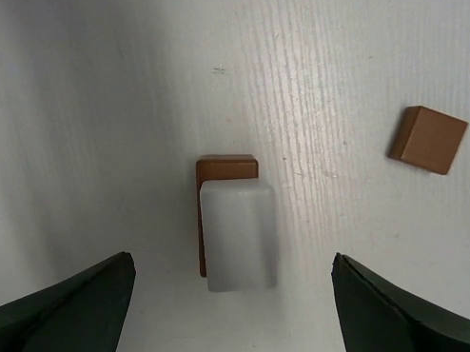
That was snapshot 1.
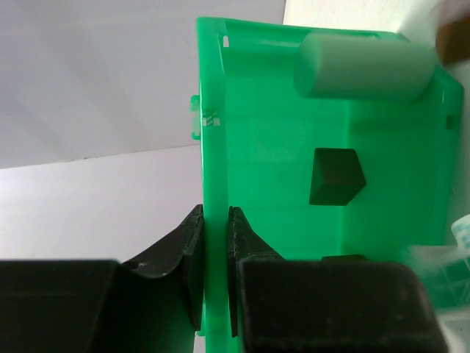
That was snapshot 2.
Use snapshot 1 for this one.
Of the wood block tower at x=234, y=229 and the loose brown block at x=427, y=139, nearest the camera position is the wood block tower.
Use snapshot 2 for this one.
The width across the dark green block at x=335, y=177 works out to 3.4 centimetres.
